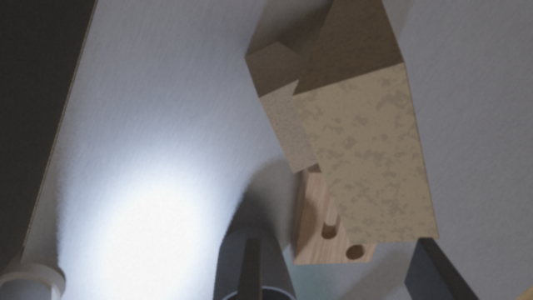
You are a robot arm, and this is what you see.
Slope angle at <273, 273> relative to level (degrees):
87°
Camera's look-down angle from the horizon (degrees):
63°
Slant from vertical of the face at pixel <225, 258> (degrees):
5°
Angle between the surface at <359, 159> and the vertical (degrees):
66°
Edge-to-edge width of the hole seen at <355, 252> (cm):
3.3cm
